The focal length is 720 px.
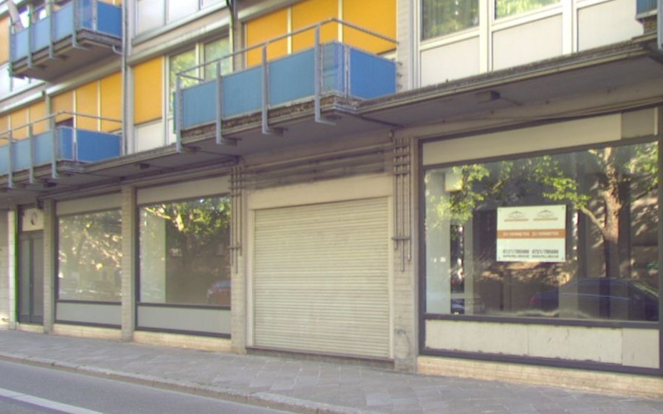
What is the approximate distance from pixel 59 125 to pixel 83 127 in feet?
4.83

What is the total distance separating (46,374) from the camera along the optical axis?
12664mm

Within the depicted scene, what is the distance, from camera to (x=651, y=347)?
7848 mm

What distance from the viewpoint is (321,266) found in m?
11.9

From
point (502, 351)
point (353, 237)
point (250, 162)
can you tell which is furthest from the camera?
point (250, 162)

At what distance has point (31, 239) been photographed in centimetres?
1997

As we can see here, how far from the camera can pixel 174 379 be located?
10779mm

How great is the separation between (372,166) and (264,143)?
2.01 metres

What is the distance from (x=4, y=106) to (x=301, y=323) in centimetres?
1387

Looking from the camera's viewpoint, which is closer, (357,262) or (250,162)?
(357,262)

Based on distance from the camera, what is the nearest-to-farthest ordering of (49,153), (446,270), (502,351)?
(502,351) → (446,270) → (49,153)

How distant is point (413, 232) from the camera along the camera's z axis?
407 inches

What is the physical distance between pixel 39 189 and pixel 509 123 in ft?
41.8

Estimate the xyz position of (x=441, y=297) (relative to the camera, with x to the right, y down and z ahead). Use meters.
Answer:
(1.65, 1.31, 10.56)

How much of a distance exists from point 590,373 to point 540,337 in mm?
787

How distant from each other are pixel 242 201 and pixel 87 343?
19.7ft

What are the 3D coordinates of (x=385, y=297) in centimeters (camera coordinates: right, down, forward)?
(84, 134, 1078)

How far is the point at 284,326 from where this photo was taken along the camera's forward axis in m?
12.4

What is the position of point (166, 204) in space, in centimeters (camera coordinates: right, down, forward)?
(-342, -2, 1526)

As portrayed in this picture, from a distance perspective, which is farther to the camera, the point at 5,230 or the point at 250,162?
the point at 5,230

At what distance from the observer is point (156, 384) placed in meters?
10.6

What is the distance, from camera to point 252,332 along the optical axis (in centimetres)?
1301

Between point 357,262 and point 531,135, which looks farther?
point 357,262
